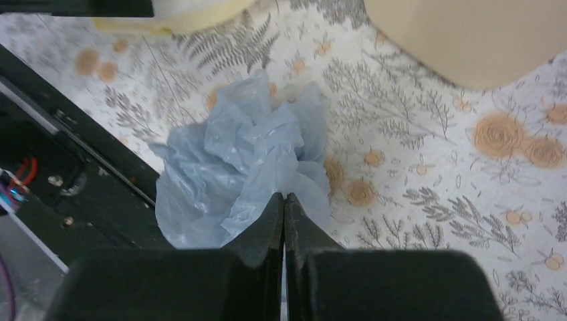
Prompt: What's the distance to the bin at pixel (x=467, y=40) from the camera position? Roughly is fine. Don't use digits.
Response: twenty-nine centimetres

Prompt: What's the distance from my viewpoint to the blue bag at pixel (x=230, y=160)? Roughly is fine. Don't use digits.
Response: twenty-two centimetres

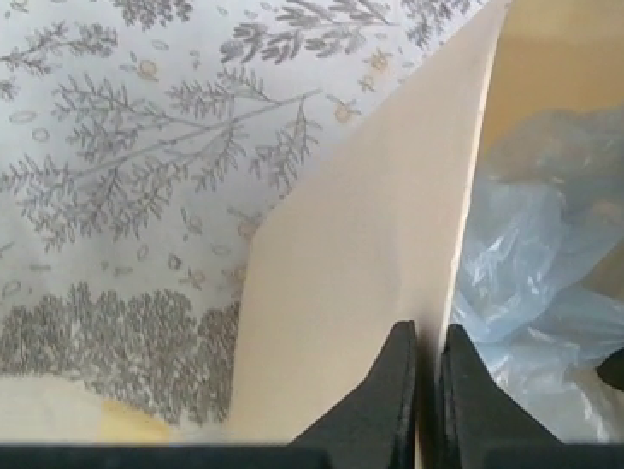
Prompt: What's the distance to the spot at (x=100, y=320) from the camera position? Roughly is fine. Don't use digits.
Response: thirty-eight centimetres

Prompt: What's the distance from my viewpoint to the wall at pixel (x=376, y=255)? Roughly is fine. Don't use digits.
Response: eighteen centimetres

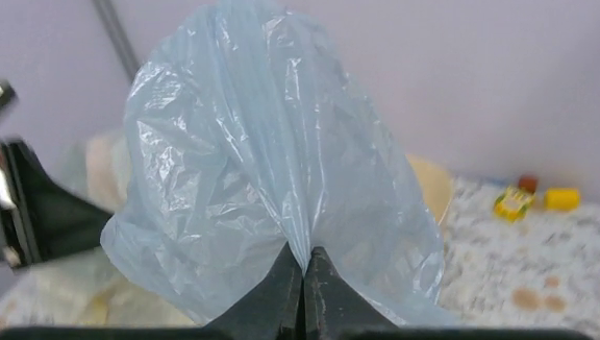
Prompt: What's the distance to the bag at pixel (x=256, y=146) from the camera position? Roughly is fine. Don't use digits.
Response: fifteen centimetres

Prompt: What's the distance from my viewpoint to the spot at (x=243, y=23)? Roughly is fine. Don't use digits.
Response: sixteen centimetres

